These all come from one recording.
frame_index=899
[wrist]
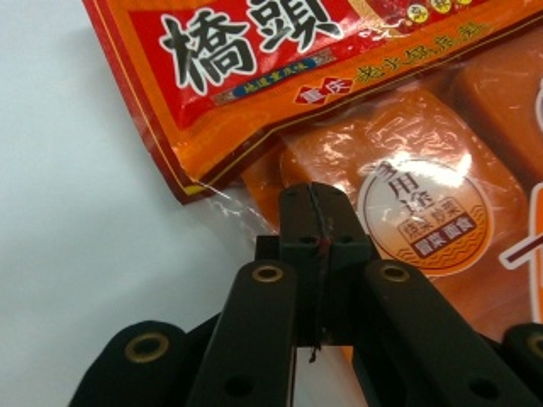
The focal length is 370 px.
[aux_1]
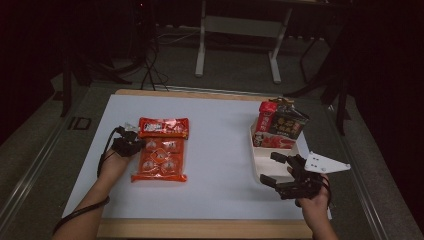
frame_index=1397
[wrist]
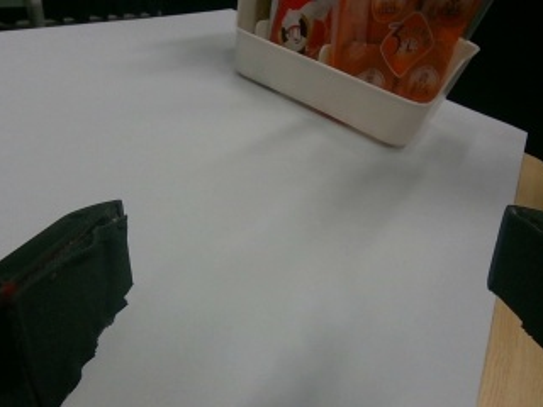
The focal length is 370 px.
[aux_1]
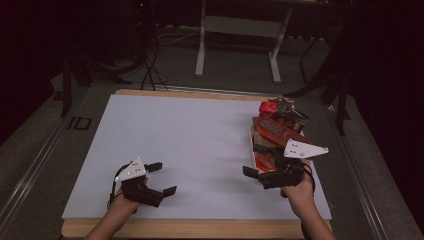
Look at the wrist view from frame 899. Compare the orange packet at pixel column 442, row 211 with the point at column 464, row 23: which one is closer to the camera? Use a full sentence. Looking at the orange packet at pixel column 442, row 211 and the point at column 464, row 23, what sits nearer the lens is the orange packet at pixel column 442, row 211.
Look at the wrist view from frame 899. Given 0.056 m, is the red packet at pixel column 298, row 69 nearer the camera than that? nope
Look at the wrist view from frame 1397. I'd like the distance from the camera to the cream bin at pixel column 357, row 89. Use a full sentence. In camera coordinates, the cream bin at pixel column 357, row 89 has a depth of 0.343 m.
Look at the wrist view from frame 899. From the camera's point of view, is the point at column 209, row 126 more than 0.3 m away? nope
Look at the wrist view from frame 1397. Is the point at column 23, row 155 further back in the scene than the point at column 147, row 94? nope
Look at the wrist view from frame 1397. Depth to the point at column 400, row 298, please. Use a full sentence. The distance from the camera to the point at column 400, row 298 is 0.217 m.
